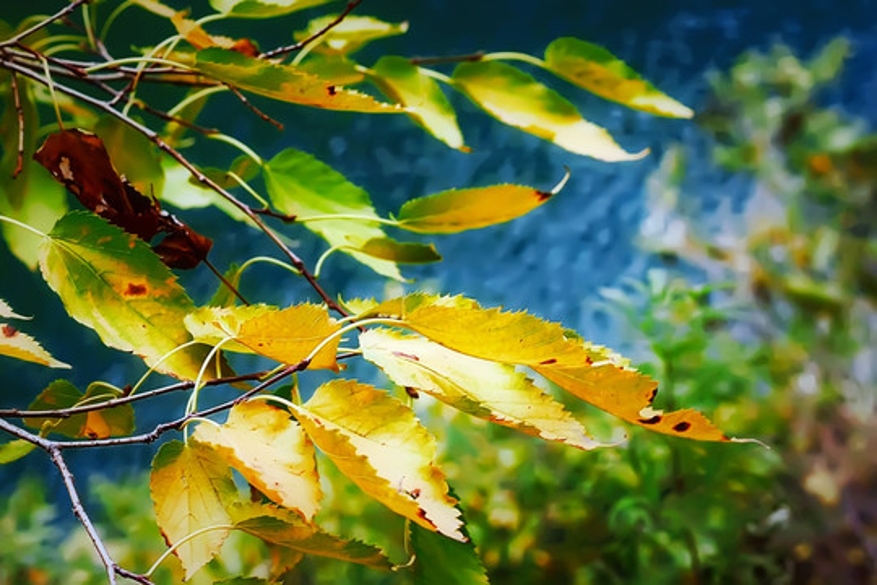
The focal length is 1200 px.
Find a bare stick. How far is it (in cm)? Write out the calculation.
Position in the image: (20, 127)
Endpoints: (17, 75), (20, 173)
Apparent size = √((20 - 17)² + (173 - 75)²) = 98 px
True size ≈ 2.8 cm
Distance from the camera = focal length × true size / apparent size = 1200 × 2.8 / 98 = 34.3 cm
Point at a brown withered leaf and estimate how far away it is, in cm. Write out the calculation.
Position in the image: (117, 197)
Endpoints: (46, 138), (200, 262)
Apparent size = √((200 - 46)² + (262 - 138)²) = 198 px
True size ≈ 5.4 cm
Distance from the camera = focal length × true size / apparent size = 1200 × 5.4 / 198 = 32.7 cm
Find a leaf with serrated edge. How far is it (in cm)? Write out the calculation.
Position in the image: (551, 361)
Endpoints: (382, 303), (746, 439)
Apparent size = √((746 - 382)² + (439 - 303)²) = 389 px
True size ≈ 8.1 cm
Distance from the camera = focal length × true size / apparent size = 1200 × 8.1 / 389 = 25.0 cm
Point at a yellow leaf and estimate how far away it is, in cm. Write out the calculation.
Position in the image: (473, 385)
Endpoints: (359, 337), (600, 444)
Apparent size = √((600 - 359)² + (444 - 337)²) = 264 px
True size ≈ 5.6 cm
Distance from the camera = focal length × true size / apparent size = 1200 × 5.6 / 264 = 25.5 cm
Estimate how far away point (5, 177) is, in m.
0.40
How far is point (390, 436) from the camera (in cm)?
25.7
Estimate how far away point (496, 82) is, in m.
0.40
